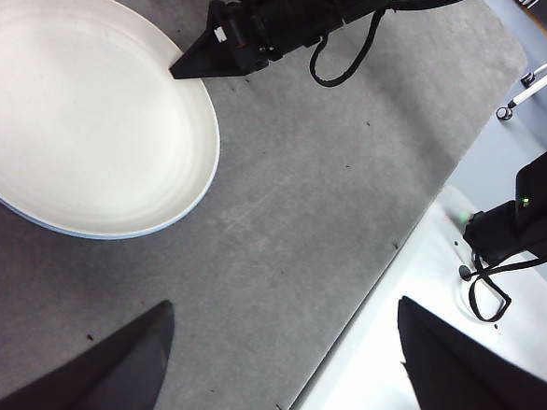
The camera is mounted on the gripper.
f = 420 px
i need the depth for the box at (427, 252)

I can't find the box in this picture.

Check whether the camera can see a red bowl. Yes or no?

No.

Point to a white plate.

(85, 115)

